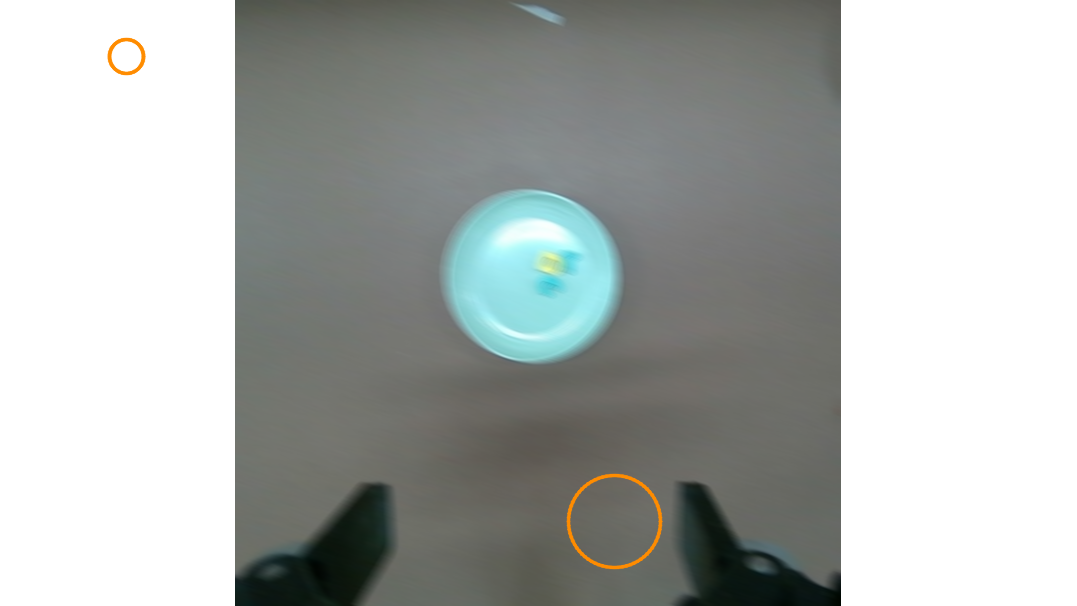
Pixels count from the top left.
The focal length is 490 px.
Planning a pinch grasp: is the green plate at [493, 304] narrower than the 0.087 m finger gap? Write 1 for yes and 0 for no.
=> 0
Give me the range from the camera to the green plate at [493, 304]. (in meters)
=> 0.588 m
